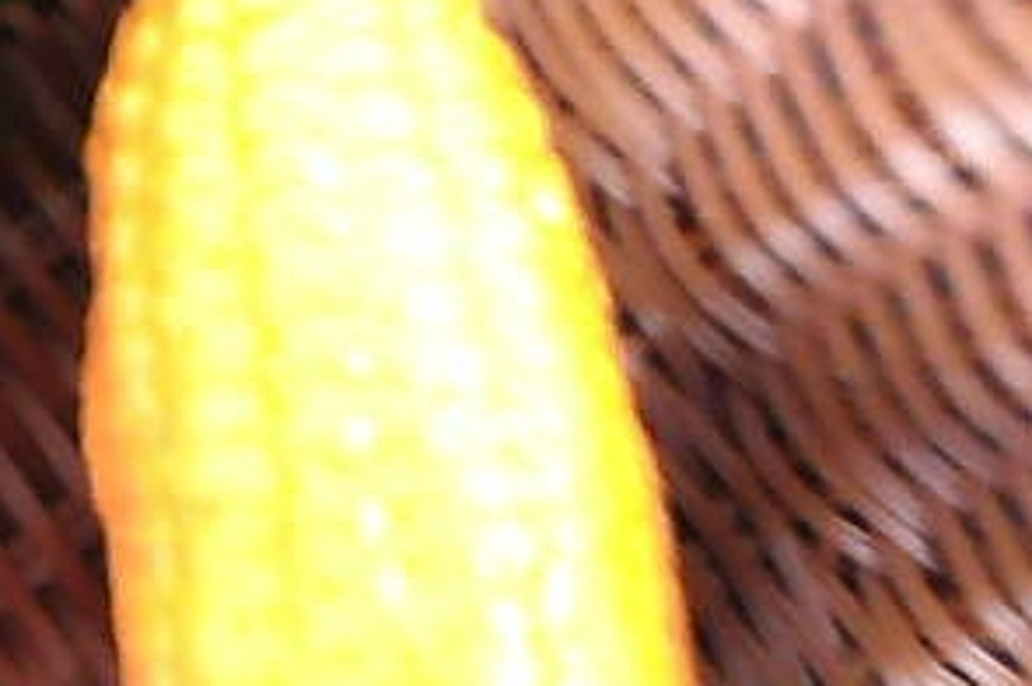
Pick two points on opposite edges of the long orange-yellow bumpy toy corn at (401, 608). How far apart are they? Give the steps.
Physical span ≈ 4.5 cm
Edge pixels: (122, 644), (673, 574)
Apparent span = √((673 - 122)² + (644 - 574)²) = 555 px
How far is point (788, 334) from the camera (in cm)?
15.7
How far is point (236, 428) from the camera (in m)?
0.12
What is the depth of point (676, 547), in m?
0.17
